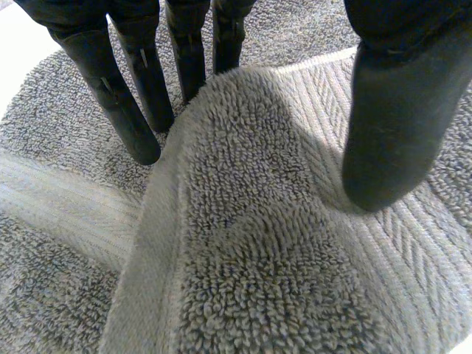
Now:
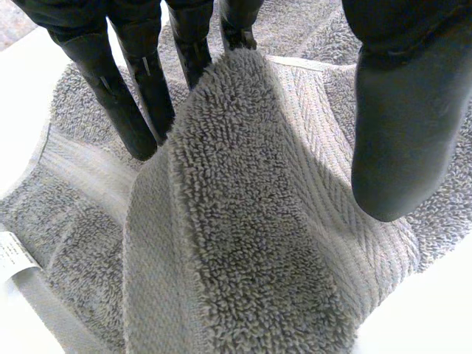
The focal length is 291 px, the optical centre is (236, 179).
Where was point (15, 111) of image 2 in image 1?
out of view
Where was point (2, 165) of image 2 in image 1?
out of view
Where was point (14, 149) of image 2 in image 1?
out of view
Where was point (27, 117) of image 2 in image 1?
out of view
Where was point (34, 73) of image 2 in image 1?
out of view
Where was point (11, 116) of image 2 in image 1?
out of view
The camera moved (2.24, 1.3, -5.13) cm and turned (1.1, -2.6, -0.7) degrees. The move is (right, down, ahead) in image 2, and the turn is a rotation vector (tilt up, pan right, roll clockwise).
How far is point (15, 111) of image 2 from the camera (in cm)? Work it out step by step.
Match in image 1: out of view, so can't triangulate
Depth ≈ 38.1 cm
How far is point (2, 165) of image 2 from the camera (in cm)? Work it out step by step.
Match in image 1: out of view, so can't triangulate
Depth ≈ 32.7 cm
